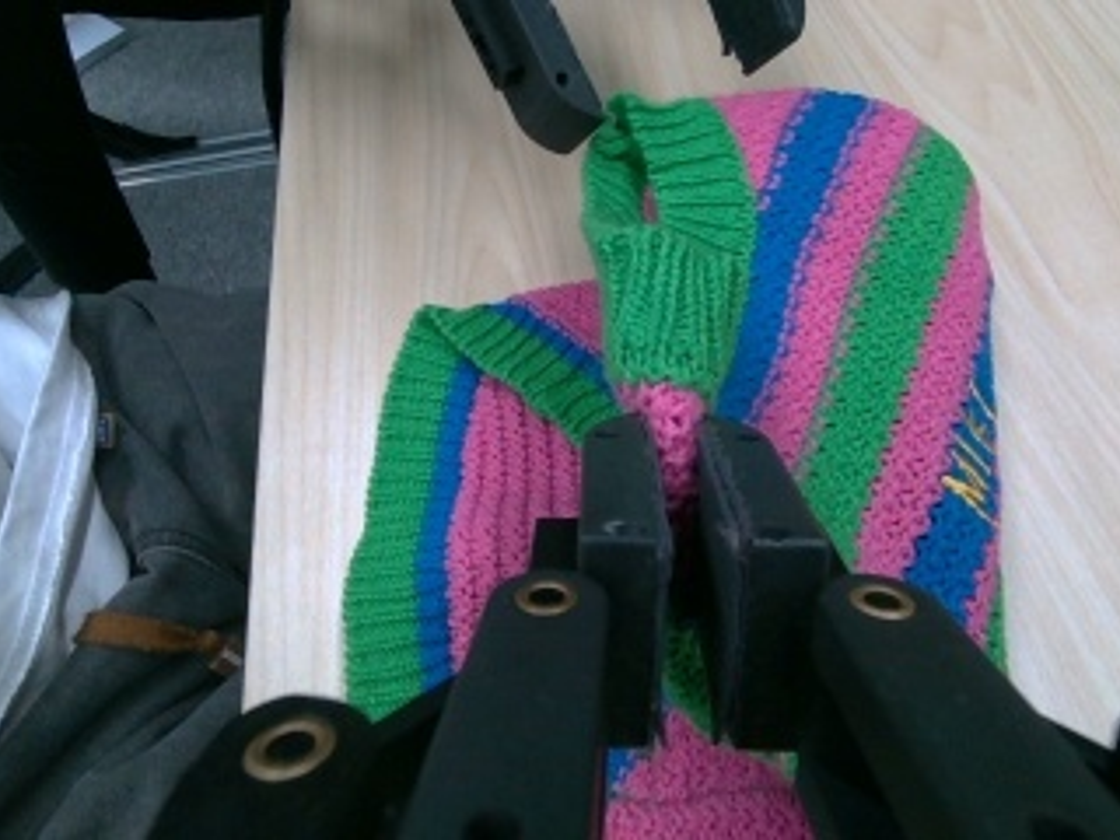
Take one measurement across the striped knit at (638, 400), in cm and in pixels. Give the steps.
True size: about 14.3 cm
Endpoints: (386, 410), (991, 388)
Apparent size = sqrt((991 - 386)^2 + (410 - 388)^2) = 605 px
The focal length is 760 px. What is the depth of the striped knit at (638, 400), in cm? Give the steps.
Distance from the camera = focal length * true size / apparent size = 760 * 14.3 / 605 = 18.0 cm
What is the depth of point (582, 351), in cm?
19.4
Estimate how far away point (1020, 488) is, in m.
0.184
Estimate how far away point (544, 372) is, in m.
0.189
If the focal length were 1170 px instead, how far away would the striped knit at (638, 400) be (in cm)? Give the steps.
Distance from the camera = focal length * true size / apparent size = 1170 * 14.3 / 605 = 27.7 cm
